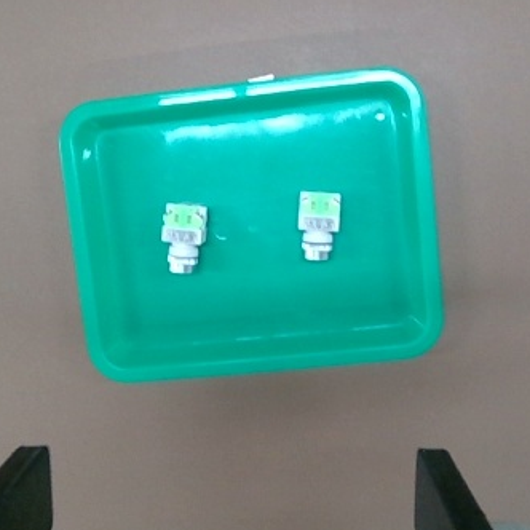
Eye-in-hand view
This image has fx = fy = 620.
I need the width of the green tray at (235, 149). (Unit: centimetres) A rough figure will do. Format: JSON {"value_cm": 33}
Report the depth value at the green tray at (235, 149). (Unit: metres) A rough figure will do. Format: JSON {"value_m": 0.58}
